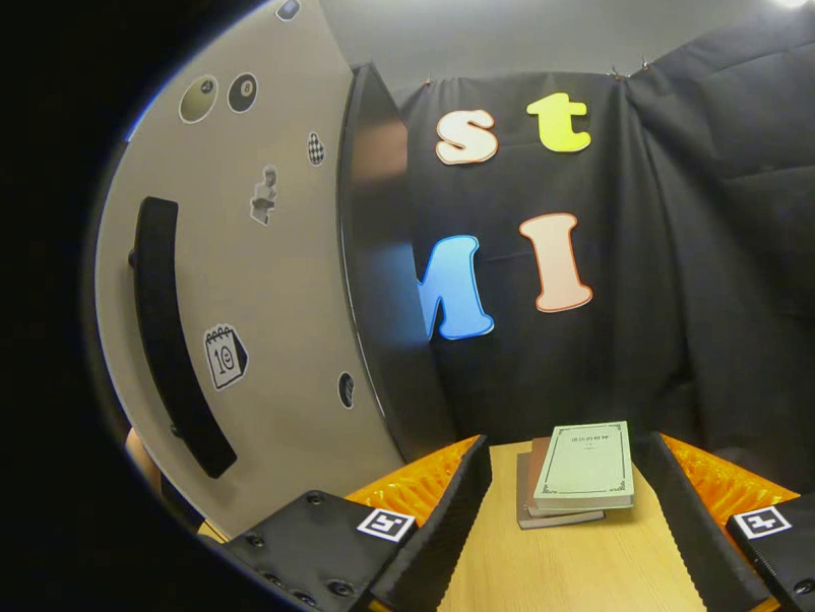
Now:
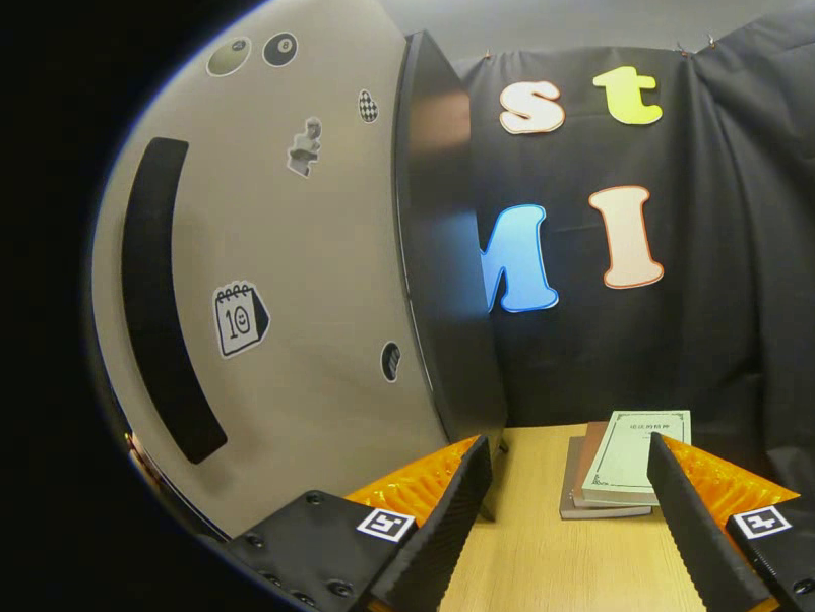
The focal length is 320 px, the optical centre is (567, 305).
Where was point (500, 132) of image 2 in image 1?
[436, 163]
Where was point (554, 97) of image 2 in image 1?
[488, 126]
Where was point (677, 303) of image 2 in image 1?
[607, 323]
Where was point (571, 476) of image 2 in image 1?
[523, 488]
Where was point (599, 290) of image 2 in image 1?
[531, 314]
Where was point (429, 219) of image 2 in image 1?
[370, 252]
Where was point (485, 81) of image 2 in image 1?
[423, 110]
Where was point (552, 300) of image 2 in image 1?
[488, 326]
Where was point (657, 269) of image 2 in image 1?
[587, 292]
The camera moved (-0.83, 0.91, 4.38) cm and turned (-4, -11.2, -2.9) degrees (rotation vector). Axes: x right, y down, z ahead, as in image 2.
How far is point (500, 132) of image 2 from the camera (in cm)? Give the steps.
In image 1: (436, 163)
Lens distortion: too large to triangulate
Estimated depth: about 76.8 cm
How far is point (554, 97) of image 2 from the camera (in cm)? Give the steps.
In image 1: (488, 126)
Lens distortion: too large to triangulate
Estimated depth: about 75.8 cm
